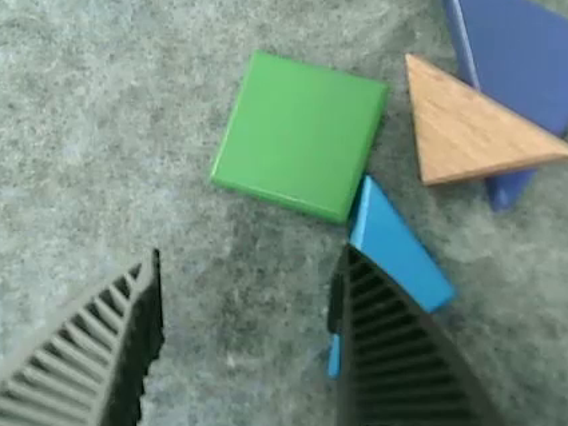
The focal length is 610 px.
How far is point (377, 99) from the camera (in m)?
0.14
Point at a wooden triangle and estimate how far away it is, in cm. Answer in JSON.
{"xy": [472, 138], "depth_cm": 12.6}
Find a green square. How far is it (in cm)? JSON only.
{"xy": [302, 124], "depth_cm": 13.6}
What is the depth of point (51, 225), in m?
0.14
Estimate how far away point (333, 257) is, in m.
0.14
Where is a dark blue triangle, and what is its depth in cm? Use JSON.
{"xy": [540, 64], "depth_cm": 13.5}
